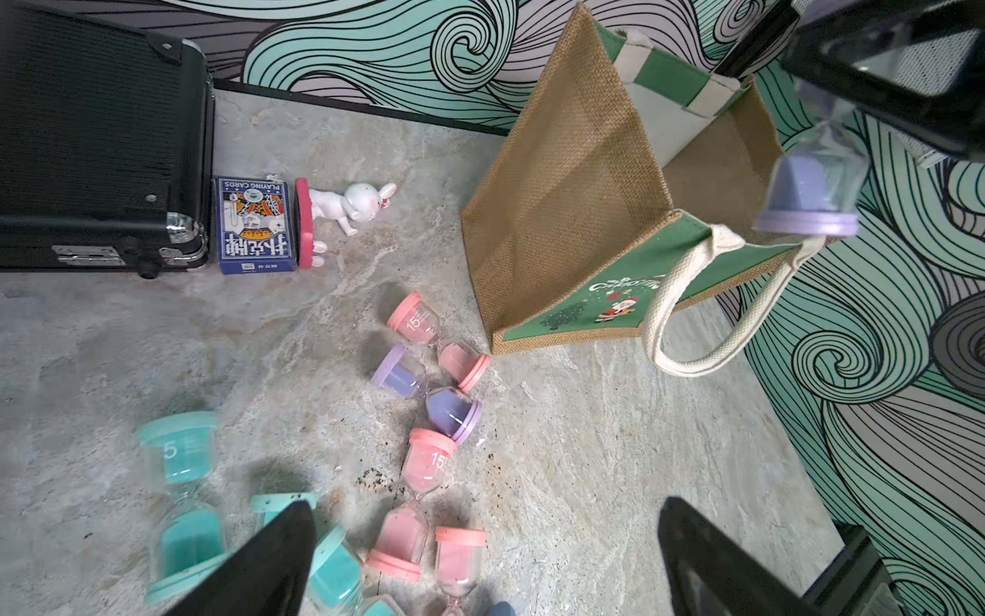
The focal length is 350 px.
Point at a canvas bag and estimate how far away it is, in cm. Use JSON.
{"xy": [603, 238], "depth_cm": 25.5}
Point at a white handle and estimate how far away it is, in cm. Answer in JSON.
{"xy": [723, 242], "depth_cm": 22.5}
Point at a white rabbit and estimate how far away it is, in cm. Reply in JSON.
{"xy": [360, 204], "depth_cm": 35.8}
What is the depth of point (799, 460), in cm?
55.2
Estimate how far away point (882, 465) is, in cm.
52.8
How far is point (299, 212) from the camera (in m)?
0.32
